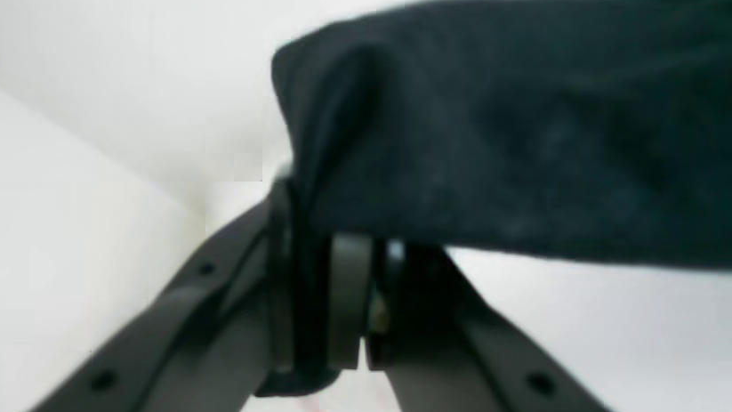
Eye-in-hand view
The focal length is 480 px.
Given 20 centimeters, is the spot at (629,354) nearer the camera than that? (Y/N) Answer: N
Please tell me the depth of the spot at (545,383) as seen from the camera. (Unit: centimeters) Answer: Roughly 6.5 centimeters from the viewpoint.
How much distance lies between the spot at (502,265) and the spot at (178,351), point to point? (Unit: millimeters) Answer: approx 400 millimeters
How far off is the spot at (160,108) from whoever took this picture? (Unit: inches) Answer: Estimated at 23.9 inches.
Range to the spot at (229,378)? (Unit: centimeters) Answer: Close to 8.2 centimeters.
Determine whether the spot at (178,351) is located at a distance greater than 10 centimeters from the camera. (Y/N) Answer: N
